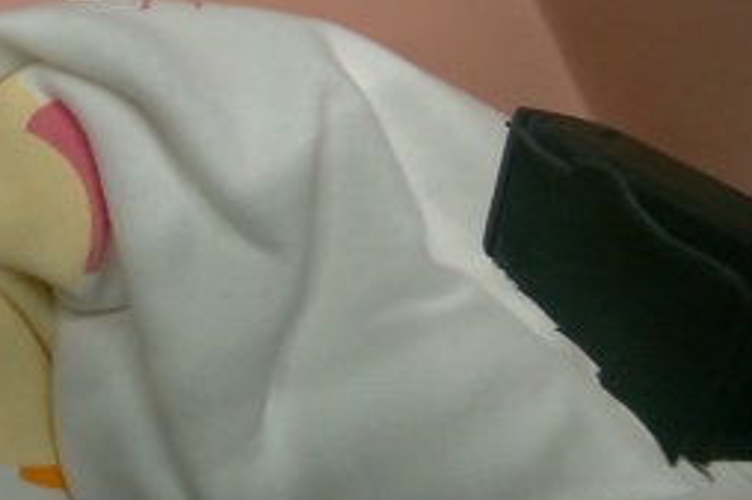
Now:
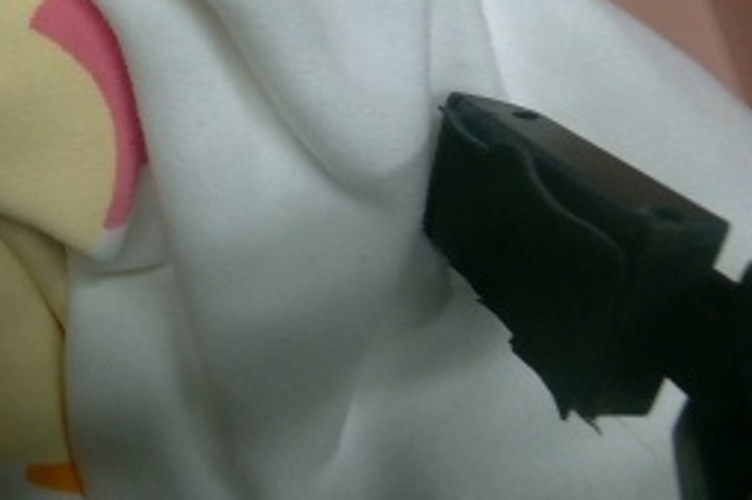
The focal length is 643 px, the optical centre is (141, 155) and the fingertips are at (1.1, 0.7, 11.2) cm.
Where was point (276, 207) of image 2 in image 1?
[202, 256]
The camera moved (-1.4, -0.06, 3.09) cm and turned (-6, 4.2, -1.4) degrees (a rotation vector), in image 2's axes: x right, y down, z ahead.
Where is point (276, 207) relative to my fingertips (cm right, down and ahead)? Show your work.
Same point in image 1: (202, 256)
Lens distortion: small
Without the rotation = (202, 256) rotated by (6, -4.2, 1.4) degrees = (153, 188)
Parallax in x = 153 - 276 = -123 px
Pixels from centre = 153 - 141 = 12 px
Depth = (focal length * move right - pixels from centre * move ahead) / parallax = (643 * (-1.4) - 12 * 3.09) / (-123) = (-900.2 - 37.08) / (-123) = -937.28 / (-123) = 7.6 cm
Right of the camera = (x - centre x) * depth / focal length = (276 - 141) * 7.6 / 643 = 1.6 cm
Down from the camera = (y - centre y) * depth / focal length = (207 - 155) * 7.6 / 643 = 0.6 cm
From the fingertips = (right, down, depth) - fingertips = (1.6, 0.6, 7.6) - (1.1, 0.7, 11.2) = (0.5, -0.1, -3.6) cm
Between the fingers? maybe
